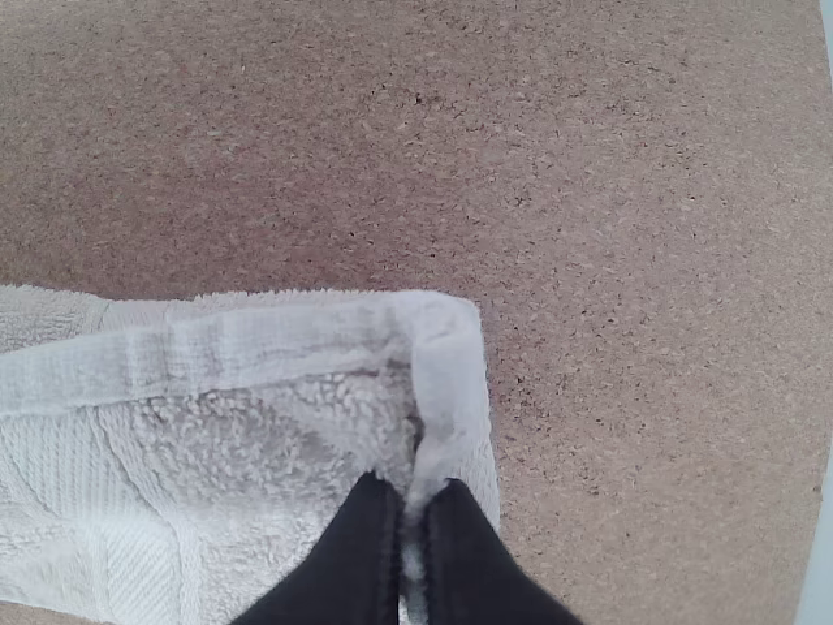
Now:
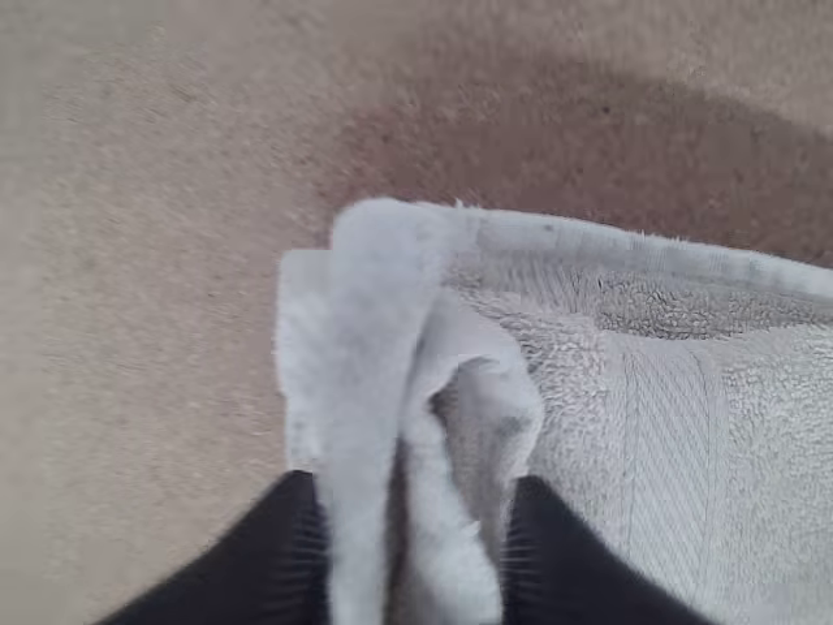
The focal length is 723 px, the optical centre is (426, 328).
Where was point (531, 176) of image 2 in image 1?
out of view
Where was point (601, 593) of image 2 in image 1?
on the gripper
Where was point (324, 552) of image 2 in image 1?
on the gripper
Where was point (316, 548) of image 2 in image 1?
on the gripper
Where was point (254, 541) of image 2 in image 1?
on the gripper
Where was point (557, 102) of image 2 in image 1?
out of view
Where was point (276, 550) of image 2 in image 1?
on the gripper
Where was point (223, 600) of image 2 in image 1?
on the gripper
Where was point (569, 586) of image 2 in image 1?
on the gripper
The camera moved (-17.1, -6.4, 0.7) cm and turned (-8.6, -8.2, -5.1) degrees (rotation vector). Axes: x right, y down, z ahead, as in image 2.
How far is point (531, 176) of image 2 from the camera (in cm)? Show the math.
In image 1: out of view, so can't triangulate
Depth by eye ≈ 16.2 cm
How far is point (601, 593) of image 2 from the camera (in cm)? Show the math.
In image 1: it moves with the camera, so can't triangulate
Depth by eye ≈ 5.7 cm
